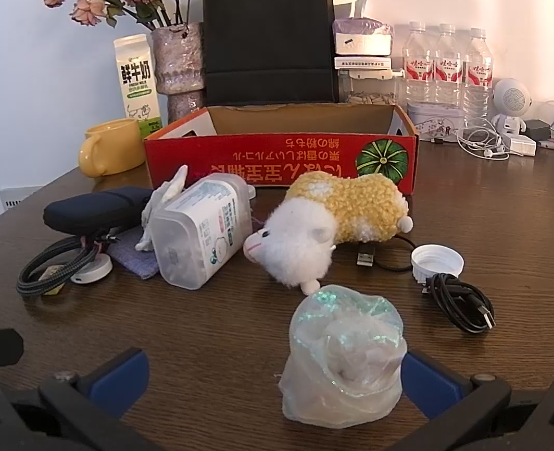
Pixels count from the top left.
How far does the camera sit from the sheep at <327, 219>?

About 28.7 cm from the camera.

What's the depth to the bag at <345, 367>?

15.5 cm or so.

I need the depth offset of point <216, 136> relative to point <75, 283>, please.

Close to 13.1 cm.

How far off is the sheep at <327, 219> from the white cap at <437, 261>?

~9.3 cm

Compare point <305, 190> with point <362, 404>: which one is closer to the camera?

Should be point <362, 404>.

